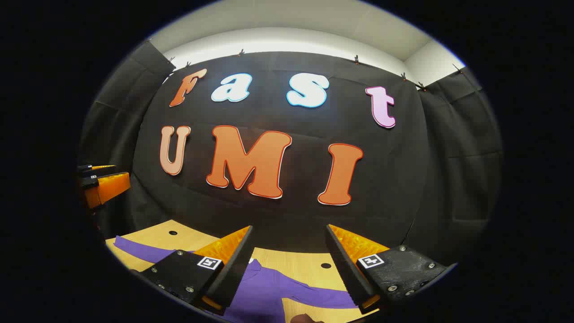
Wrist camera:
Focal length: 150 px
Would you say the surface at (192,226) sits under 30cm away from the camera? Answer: no
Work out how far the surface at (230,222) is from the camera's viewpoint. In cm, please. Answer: 64.1cm
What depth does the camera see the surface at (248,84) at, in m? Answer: 0.624m
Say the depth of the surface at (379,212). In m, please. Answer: 0.605m
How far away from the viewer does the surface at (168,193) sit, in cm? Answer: 62.9cm
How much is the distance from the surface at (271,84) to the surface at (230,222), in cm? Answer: 82.1cm
